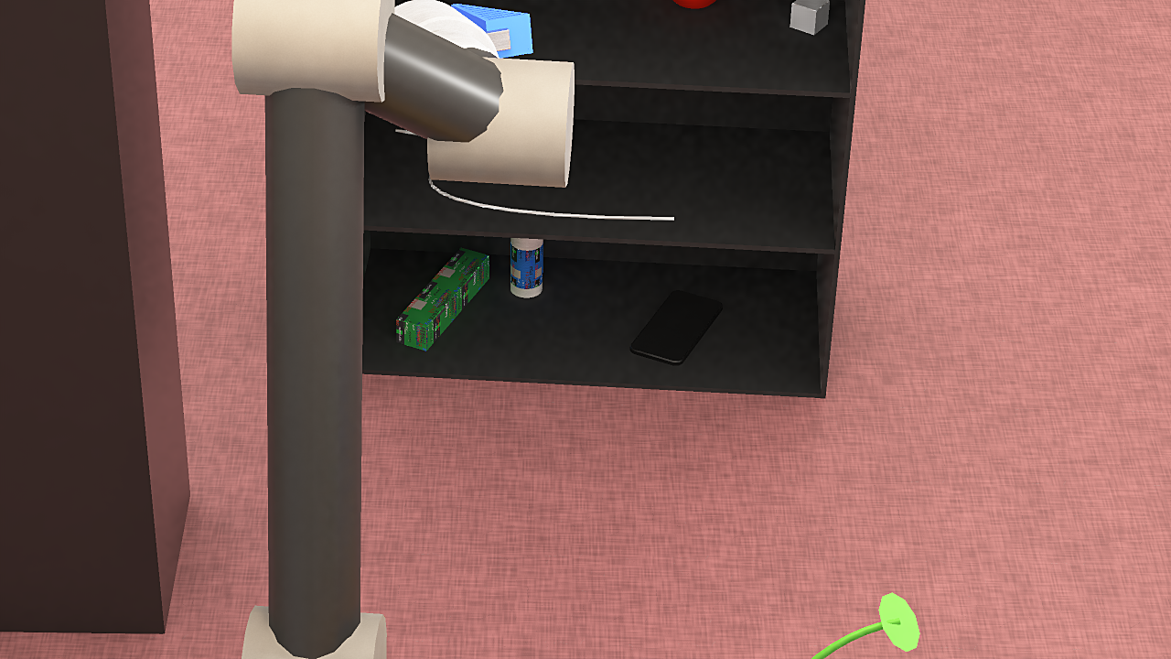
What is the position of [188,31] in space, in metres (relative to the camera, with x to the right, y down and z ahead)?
(-0.651, -0.488, 4.200)

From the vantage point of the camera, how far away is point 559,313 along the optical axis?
3564mm

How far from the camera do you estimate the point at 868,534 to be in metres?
3.20

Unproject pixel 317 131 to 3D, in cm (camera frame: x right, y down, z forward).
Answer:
(-15.0, -11.1, 143.9)

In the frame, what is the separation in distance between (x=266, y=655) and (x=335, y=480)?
0.13 m

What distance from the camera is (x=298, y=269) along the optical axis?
147.1 cm

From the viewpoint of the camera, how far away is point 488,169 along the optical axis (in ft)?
4.94

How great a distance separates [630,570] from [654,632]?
0.12 meters

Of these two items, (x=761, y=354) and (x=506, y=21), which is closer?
(x=506, y=21)

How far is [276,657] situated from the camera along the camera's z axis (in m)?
1.57

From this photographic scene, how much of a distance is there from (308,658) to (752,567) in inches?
64.00

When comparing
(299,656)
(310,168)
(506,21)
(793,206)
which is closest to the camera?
(310,168)

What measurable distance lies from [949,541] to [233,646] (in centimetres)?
89.5

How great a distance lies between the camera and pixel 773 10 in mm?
3325

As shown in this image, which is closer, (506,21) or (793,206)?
(506,21)

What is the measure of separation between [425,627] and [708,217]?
682 mm

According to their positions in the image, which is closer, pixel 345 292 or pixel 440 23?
pixel 345 292

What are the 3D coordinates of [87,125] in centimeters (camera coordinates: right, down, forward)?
(-50.8, -20.8, 261.2)

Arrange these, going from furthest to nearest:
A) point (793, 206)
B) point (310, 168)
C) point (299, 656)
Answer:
point (793, 206), point (299, 656), point (310, 168)

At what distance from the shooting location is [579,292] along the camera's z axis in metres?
3.61

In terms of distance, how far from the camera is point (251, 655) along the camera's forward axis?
157.0 centimetres

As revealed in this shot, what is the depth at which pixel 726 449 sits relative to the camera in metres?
3.34

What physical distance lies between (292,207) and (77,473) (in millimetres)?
1493
